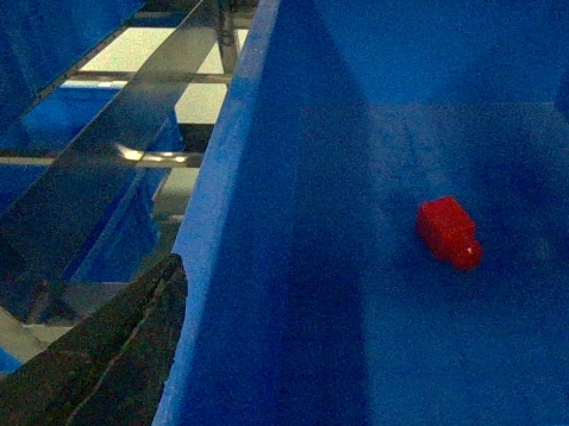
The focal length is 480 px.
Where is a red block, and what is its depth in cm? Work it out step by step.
Position in the image: (446, 233)
Edges: (428, 202), (472, 268)
Size in the image = √((472 − 428)² + (268 − 202)²) = 79 px
Real size ≈ 6.2 cm
Distance from the camera = focal length × real size ÷ size in the image = 480 × 6.2 ÷ 79 = 37.7 cm
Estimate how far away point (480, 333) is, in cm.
33.6
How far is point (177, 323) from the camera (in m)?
0.087
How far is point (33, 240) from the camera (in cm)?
37.7
